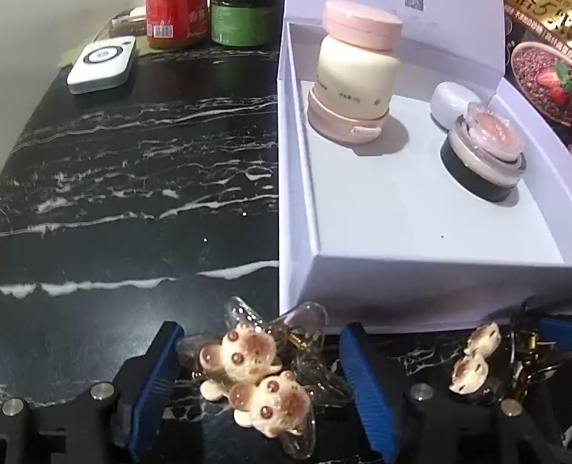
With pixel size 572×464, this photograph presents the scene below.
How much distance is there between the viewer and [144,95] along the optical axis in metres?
0.24

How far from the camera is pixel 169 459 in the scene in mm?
96

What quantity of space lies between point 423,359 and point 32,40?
1.913ft

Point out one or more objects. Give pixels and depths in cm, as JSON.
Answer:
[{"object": "red-labelled jar", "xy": [174, 10], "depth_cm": 25.7}, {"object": "black marble table", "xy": [116, 178], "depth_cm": 17.7}, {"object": "open lilac box", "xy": [432, 294], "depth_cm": 11.0}, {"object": "dark jar", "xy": [487, 152], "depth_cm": 18.7}]

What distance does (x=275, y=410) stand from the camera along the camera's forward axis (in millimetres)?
76

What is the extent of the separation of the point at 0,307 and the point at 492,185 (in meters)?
0.31

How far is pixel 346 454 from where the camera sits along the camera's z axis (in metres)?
0.10

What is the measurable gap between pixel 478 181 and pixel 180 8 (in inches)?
12.30

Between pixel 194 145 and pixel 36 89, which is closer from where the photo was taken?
pixel 194 145

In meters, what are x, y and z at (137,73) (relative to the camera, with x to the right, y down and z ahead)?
(-0.140, -0.154, 0.261)

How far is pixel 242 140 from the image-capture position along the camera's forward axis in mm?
208

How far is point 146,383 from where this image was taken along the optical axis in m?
0.07

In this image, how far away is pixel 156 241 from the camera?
6.07 inches

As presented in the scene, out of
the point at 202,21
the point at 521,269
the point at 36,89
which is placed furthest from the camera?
the point at 36,89

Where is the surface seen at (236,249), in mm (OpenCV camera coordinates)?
(-24, 9, 157)

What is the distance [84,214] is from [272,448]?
0.15 meters

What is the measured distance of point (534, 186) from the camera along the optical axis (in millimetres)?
216

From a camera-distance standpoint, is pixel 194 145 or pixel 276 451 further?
pixel 194 145
